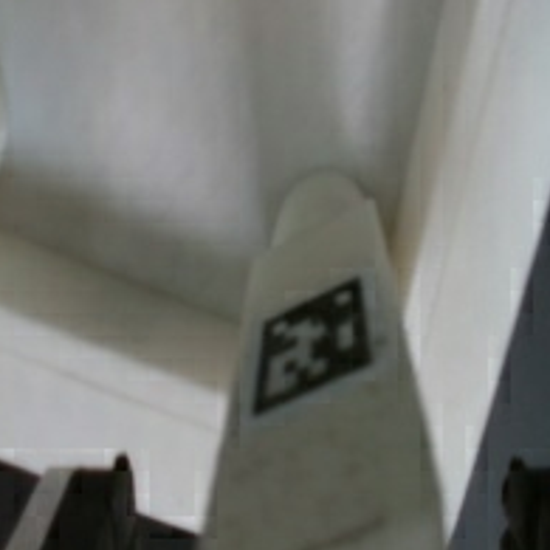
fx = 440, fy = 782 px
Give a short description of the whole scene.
A pale, tapering object with a rounded tip and a black-and-white square marker points into a corner formed by whitish raised edges. Behind it is a smooth light grey surface with soft shadows. Dark parts show at the lower left and lower right edges, and the picture is rather blurry.
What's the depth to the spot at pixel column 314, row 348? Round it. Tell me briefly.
Estimated at 8 cm.
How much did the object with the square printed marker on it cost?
The photo can't tell me what that object cost.
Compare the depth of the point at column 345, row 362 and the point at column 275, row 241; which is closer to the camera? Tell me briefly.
Should be the point at column 345, row 362.
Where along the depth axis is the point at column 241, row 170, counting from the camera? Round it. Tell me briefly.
Roughly 14 cm.
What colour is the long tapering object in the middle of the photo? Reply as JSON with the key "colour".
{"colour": "white"}
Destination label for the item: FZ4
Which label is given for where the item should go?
The item should go to the place labelled FZ4.
